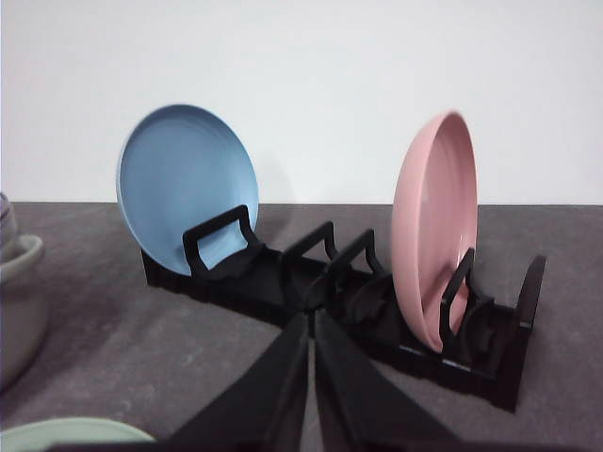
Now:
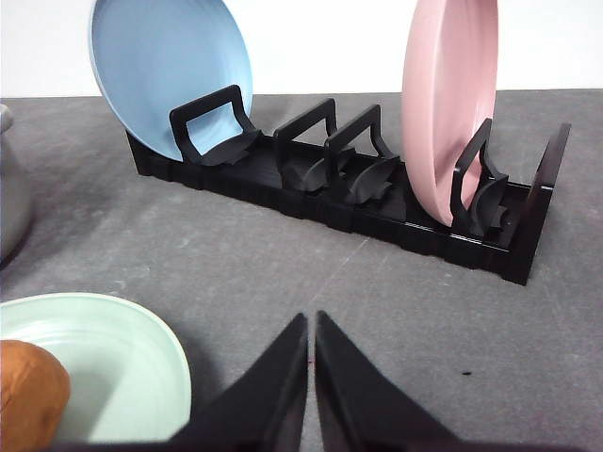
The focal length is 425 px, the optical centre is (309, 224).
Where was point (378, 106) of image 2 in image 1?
[372, 231]
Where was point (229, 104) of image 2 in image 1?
[236, 220]
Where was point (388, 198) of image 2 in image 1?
[383, 316]
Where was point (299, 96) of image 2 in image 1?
[299, 206]
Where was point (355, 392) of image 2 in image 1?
on the gripper
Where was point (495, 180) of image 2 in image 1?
[481, 303]
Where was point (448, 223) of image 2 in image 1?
[438, 350]
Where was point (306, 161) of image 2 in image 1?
[306, 276]
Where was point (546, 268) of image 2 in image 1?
[533, 394]
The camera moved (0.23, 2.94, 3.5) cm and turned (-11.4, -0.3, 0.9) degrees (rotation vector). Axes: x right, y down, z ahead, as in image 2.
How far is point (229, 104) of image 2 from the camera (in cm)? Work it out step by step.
Same point in image 1: (236, 220)
Lens distortion: small
With the camera's turn undone = (236, 220) rotated by (11.4, 0.3, -0.9) degrees = (236, 135)
Disparity in y = 135 - 104 = 31 px
Pixels from centre = 135 - 224 = -89 px
Depth = (focal length × move down - pixels from centre × move ahead) / disparity = (425 × 2.94 - (-89) × 3.5) / 31 = (1249.5 - (-311.5)) / 31 = 1561 / 31 = 50.4 cm
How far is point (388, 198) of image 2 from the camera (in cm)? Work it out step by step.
Same point in image 1: (383, 316)
Lens distortion: small
With the camera's turn undone = (383, 316) rotated by (11.4, 0.3, -0.9) degrees = (384, 229)
Disparity in y = 229 - 198 = 31 px
Pixels from centre = 229 - 224 = 5 px
Depth = (focal length × move down - pixels from centre × move ahead) / disparity = (425 × 2.94 - 5 × 3.5) / 31 = (1249.5 - 17.5) / 31 = 1232 / 31 = 39.7 cm
